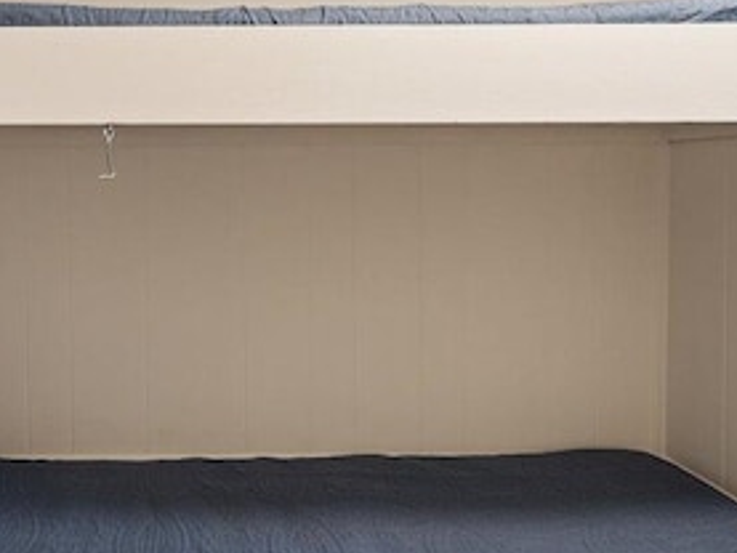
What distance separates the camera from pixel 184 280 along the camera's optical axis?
5.77 feet

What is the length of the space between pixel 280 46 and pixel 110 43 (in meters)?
0.19

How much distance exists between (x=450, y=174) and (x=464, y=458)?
502 millimetres

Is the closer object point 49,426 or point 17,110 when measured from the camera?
point 17,110

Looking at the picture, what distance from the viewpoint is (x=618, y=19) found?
115 cm

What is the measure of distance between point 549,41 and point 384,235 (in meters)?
0.73

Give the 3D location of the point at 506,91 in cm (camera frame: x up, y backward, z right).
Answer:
(21, -112, 15)

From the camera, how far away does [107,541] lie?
1354mm

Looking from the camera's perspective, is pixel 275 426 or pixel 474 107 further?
pixel 275 426

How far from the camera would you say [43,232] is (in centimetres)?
171

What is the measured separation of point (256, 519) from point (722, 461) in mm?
770

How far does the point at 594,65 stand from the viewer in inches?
44.3

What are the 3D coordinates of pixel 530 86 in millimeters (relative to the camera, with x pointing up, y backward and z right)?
(212, -1120, 176)

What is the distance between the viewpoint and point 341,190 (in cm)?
179

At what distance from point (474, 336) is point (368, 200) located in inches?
12.2

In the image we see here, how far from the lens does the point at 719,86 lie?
115cm

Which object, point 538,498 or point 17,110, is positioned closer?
point 17,110

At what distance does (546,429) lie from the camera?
74.9 inches

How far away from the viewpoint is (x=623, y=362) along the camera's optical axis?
1910 mm

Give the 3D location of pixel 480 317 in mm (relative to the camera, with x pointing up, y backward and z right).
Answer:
(-69, -1853, 193)

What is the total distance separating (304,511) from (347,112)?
683 millimetres
